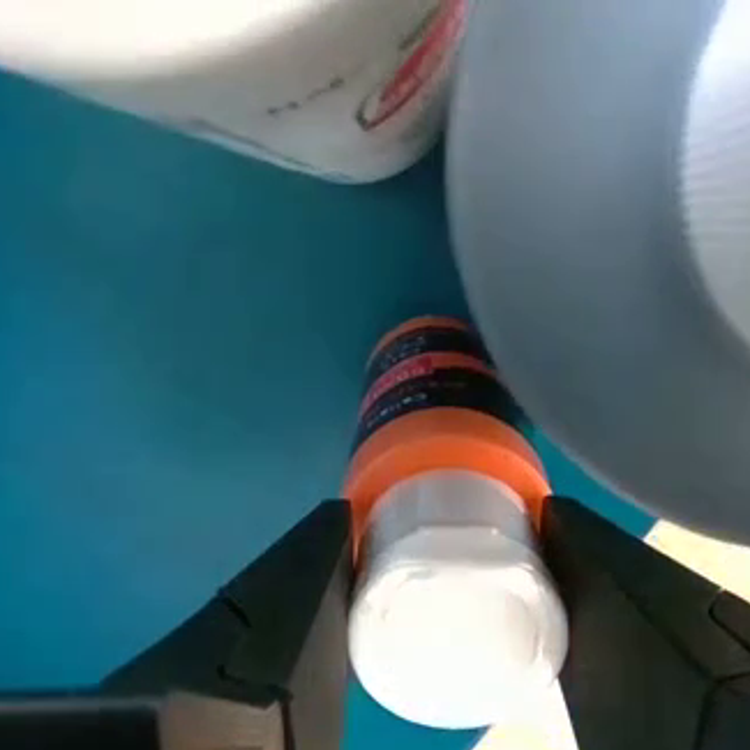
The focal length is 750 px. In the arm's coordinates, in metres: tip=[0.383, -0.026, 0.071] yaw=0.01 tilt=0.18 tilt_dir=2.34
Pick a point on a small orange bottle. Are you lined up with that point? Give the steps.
Small orange bottle: pixel (430, 428)
Where the gripper would land: (464, 536)
Offset right in the picture ≈ -0.006 m
Offset up in the picture ≈ 0.014 m
Picture right, in the arm's axes = (cos(yaw), sin(yaw)) = (cos(0.01), sin(0.01)) = (1.000, 0.010)
Picture up, in the arm's axes = (-sin(yaw), cos(yaw)) = (-0.010, 1.000)
Move = offset right × picture right + offset up × picture up = -0.006 × (1.000, 0.010) + 0.014 × (-0.010, 1.000) = (-0.006, 0.014) m
New position = tip + move = (0.383, -0.026) + (-0.006, 0.014) = (0.377, -0.012) m
Distance to move = √((-0.006)² + 0.014²) = 0.015 m
Lined up (within 0.02 m)? 0.015 < 0.02, so yes
